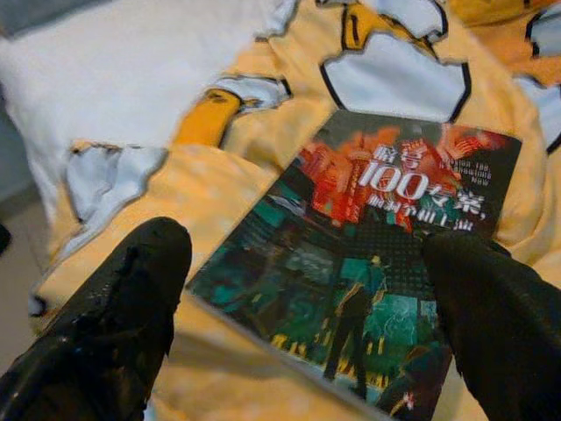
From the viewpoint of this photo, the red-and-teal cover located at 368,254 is 8 in away.
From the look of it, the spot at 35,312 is 10 in from the camera.
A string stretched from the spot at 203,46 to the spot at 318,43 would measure 13 in.
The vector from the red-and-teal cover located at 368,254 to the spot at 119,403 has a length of 7 in.
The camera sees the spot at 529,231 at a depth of 8 in.
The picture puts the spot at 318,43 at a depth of 14 in.
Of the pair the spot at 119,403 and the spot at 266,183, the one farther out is the spot at 266,183.
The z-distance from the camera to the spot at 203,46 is 24 in.
